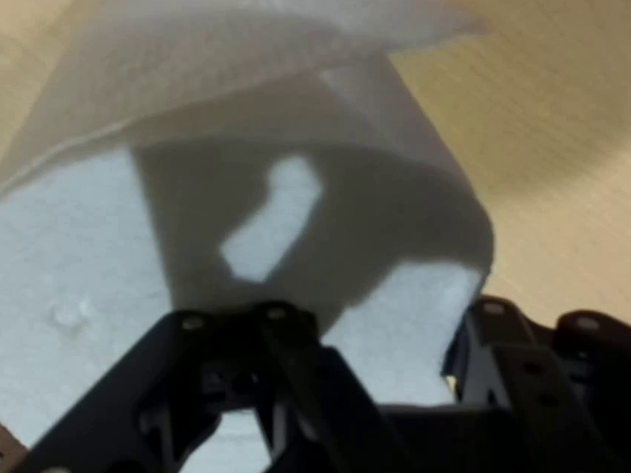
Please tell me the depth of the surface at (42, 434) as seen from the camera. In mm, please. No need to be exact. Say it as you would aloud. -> One hundred fifty-one millimetres.
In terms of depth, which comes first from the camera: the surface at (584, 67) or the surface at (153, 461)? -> The surface at (153, 461).
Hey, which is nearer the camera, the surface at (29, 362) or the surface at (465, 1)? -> The surface at (29, 362).
